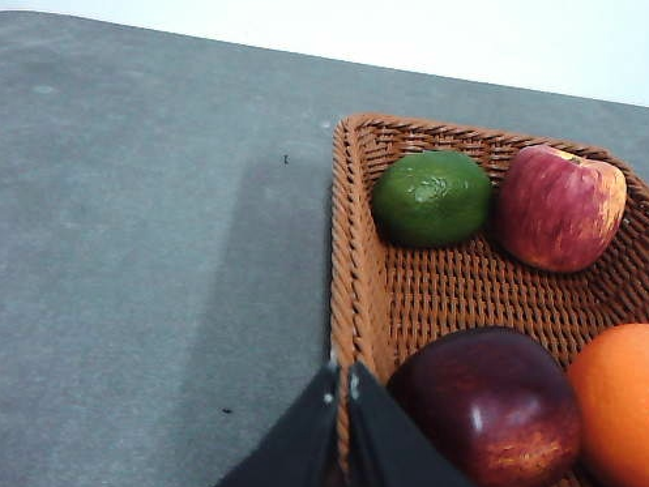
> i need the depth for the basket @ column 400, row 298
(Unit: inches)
12.7 in.
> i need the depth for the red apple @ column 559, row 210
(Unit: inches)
12.9 in.
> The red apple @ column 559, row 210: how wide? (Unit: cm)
6.7 cm.
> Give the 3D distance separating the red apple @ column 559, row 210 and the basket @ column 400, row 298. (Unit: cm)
10.1 cm.
